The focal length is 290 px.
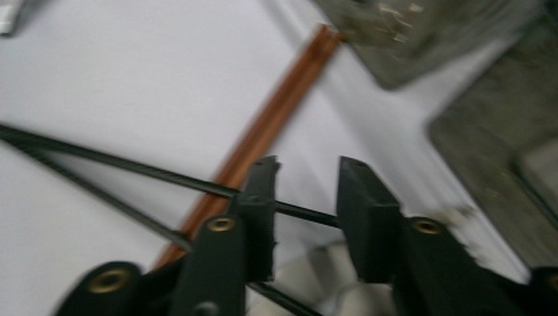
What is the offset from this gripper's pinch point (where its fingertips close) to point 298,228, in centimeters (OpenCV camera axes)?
(0.0, 2.5, 2.3)

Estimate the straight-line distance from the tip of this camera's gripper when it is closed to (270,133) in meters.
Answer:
0.04

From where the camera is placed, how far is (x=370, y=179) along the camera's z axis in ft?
0.27

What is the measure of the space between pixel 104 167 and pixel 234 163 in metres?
0.07

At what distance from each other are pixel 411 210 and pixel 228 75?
0.12 metres

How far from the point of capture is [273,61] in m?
0.17

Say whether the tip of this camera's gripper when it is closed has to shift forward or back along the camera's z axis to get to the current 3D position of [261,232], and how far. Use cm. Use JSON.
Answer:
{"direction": "back", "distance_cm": 4.0}

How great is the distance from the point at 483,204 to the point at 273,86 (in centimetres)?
12.0

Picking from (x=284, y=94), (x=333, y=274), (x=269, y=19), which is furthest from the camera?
(x=269, y=19)

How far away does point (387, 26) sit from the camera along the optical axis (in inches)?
5.20

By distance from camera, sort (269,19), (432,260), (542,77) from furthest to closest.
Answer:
(269,19) → (542,77) → (432,260)

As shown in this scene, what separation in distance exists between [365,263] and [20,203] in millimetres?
169

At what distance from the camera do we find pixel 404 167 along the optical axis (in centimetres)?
14.4

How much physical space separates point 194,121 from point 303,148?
6.1 centimetres

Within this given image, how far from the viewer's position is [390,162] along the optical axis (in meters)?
0.14

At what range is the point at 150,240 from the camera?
0.14 meters

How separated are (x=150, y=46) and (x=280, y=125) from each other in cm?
10.0

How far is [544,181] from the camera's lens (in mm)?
100

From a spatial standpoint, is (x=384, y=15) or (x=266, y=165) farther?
(x=384, y=15)

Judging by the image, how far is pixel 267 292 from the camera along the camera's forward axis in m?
0.12

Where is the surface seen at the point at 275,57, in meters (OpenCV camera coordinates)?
(-0.002, -0.060, 0.170)

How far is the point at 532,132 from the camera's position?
0.10 meters

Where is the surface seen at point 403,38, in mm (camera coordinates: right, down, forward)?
(57, -55, 129)

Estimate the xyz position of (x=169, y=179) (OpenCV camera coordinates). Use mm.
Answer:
(-55, 10, 143)

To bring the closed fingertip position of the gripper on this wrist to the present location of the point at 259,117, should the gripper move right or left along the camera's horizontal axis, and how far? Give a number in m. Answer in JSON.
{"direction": "left", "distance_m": 0.018}

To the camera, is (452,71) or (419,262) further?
(452,71)

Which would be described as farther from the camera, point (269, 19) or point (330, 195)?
point (269, 19)
